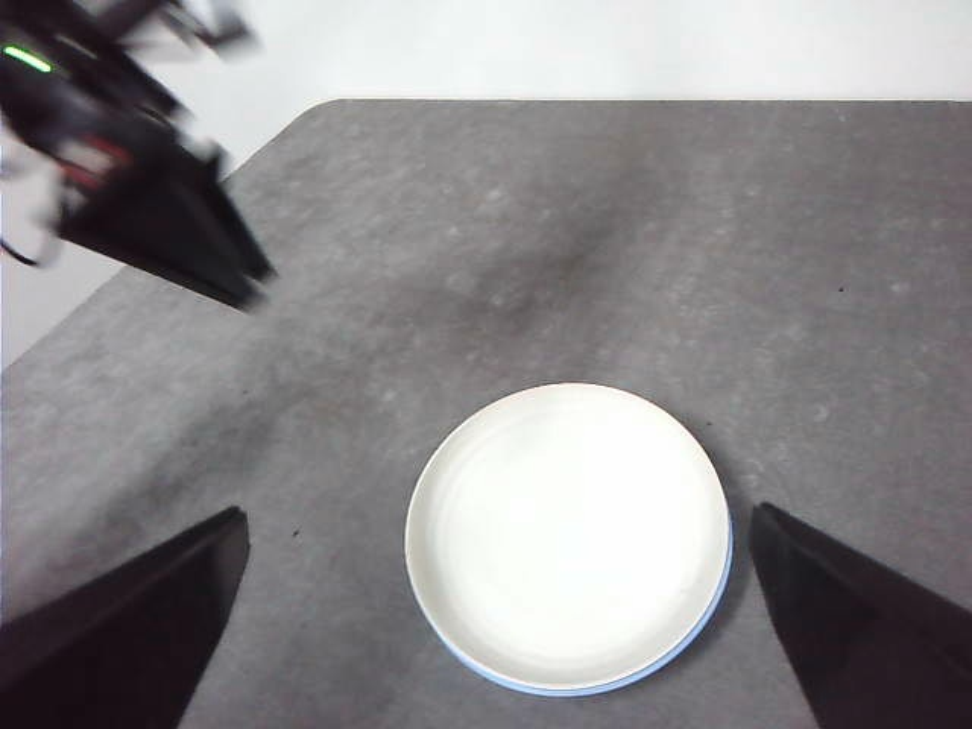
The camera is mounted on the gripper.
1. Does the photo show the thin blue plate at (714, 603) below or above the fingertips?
below
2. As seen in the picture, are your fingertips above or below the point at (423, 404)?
below
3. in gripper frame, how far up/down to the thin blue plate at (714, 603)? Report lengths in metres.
down 0.194 m
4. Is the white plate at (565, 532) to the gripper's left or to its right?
right
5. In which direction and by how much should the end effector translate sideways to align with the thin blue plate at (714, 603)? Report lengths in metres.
right 0.121 m
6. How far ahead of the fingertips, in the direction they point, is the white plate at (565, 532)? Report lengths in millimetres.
approximately 277 mm
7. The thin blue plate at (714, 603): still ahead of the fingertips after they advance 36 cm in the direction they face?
no
